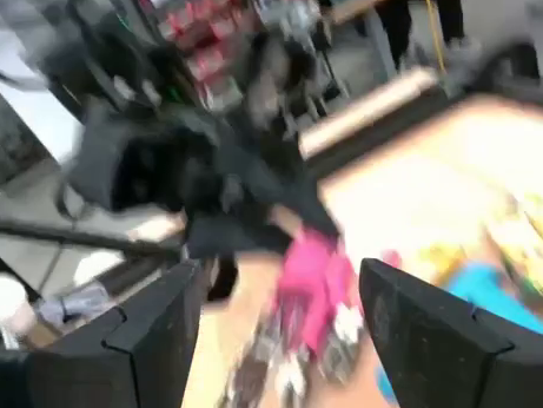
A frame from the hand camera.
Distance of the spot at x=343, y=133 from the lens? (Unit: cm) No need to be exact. 61 centimetres
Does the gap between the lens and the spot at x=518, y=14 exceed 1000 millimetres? yep
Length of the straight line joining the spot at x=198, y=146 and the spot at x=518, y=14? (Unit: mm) 3468 millimetres
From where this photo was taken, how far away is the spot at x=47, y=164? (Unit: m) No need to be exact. 4.56 metres
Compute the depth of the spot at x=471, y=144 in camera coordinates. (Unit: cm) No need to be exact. 47 centimetres
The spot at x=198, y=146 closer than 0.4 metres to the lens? yep
